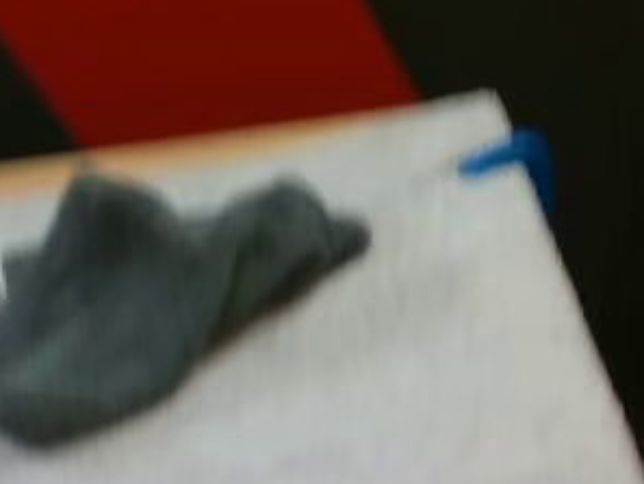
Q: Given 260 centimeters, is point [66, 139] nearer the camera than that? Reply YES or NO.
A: YES
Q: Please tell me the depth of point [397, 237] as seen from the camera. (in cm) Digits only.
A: 74.7
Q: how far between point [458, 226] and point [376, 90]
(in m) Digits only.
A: 0.317
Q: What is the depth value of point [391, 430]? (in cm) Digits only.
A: 62.8
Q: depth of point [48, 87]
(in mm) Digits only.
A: 1034
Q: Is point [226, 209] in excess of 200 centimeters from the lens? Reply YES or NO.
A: NO
